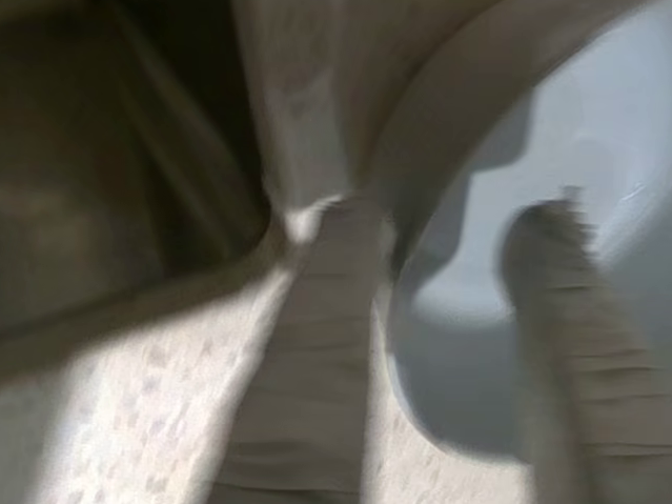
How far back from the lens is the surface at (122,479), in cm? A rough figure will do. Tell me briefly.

From the lens, the surface at (122,479) is about 19cm away.

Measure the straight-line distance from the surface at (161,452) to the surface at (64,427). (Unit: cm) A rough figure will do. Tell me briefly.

As the crow flies, the surface at (161,452) to the surface at (64,427) is 3cm.

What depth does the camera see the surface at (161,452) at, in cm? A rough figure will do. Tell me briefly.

The camera is separated from the surface at (161,452) by 19cm.

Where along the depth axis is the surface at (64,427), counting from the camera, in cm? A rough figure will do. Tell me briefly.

Seen from the camera, the surface at (64,427) lies at a depth of 17cm.

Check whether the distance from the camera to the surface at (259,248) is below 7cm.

No.

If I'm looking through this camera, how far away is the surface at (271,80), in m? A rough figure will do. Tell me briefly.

Relative to the camera, the surface at (271,80) sits at a depth of 0.16m.

